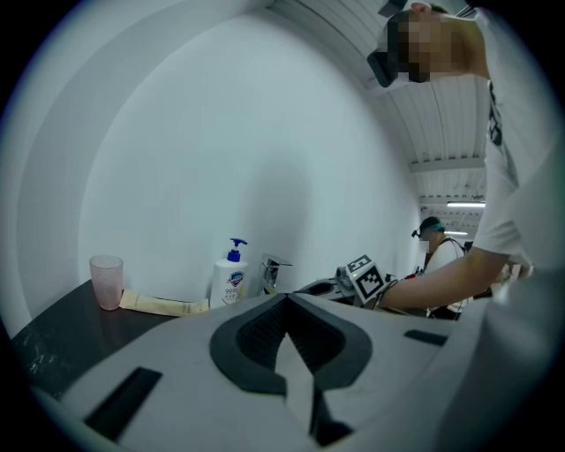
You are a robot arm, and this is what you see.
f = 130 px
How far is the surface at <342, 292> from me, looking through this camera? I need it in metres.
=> Approximately 0.246 m.
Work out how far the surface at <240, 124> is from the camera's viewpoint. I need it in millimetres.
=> Approximately 354 mm.
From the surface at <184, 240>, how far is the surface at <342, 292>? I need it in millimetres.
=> Approximately 397 mm.
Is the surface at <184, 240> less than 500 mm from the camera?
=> Yes.
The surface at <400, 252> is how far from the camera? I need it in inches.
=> Approximately 53.3 in.
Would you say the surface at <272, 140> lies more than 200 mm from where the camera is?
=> Yes.
